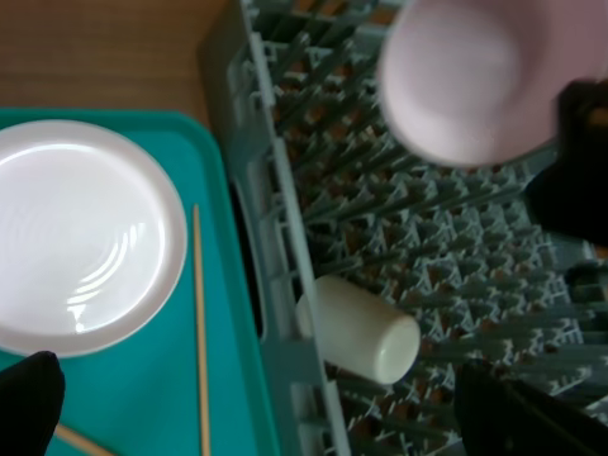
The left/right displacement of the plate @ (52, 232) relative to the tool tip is 0.167 m to the left.
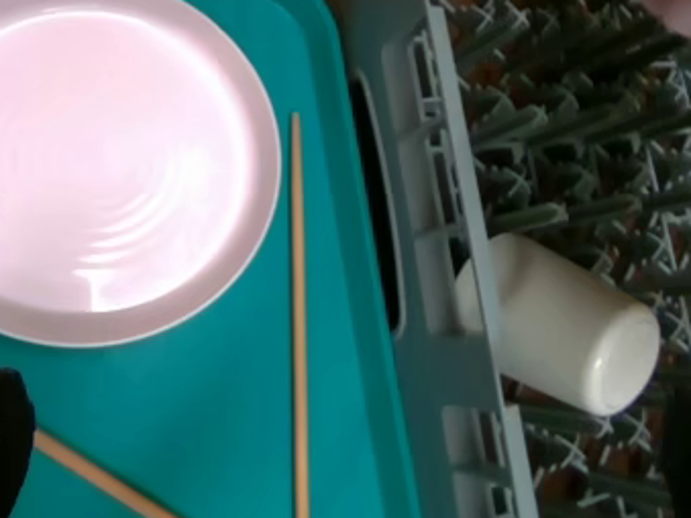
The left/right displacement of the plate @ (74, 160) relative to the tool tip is 0.139 m to the left.
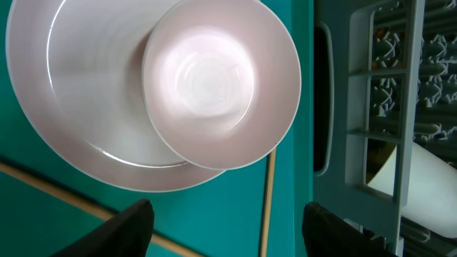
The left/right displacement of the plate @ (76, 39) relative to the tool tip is 0.103 m to the left.
